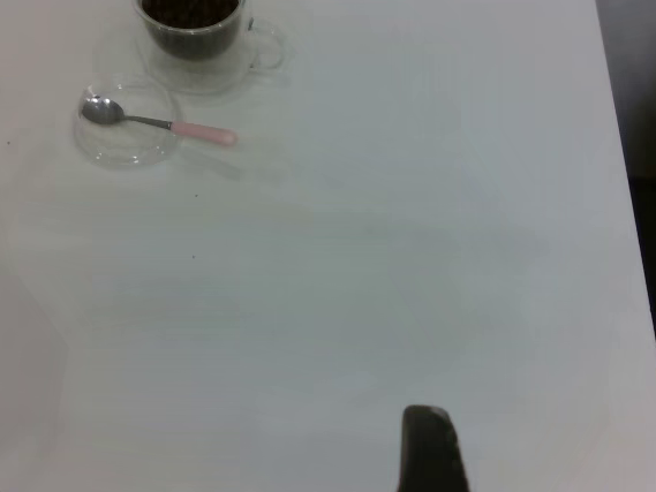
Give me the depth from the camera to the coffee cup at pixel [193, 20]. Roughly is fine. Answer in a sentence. Relative to the camera, the coffee cup at pixel [193, 20] sits at a depth of 56 centimetres.
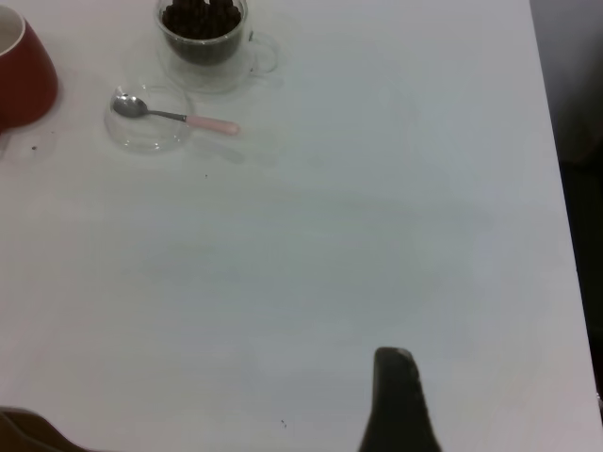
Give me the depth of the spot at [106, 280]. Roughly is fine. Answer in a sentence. Relative to the camera, the spot at [106, 280] sits at a depth of 49 centimetres.
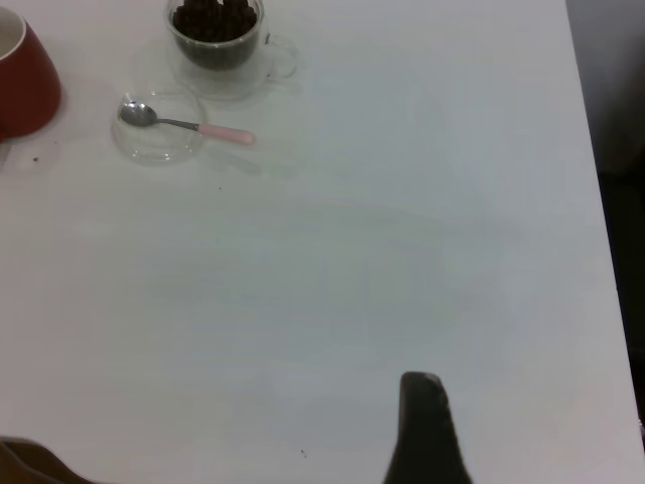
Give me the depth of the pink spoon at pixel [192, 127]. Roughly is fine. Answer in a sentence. Relative to the camera, the pink spoon at pixel [192, 127] sits at a depth of 58 centimetres.
